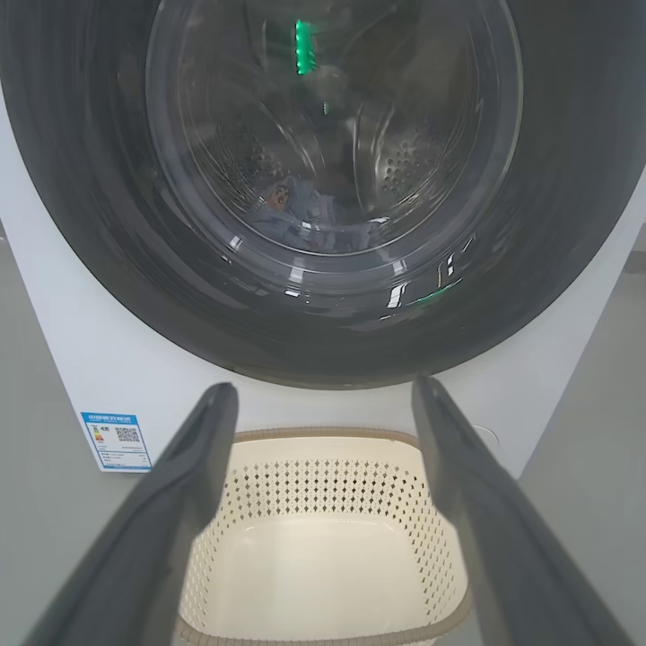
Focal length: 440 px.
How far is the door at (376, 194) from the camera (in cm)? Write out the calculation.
Actual size ~ 45.6 cm
Edges: (39, 194), (629, 194)
Size in the image = 629 - 39 = 590 px
Distance from the camera = focal length * actual size / size in the image = 440 * 45.6 / 590 = 34.0 cm
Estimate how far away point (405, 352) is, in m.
0.405
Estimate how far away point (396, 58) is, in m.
0.346
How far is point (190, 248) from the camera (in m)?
0.384
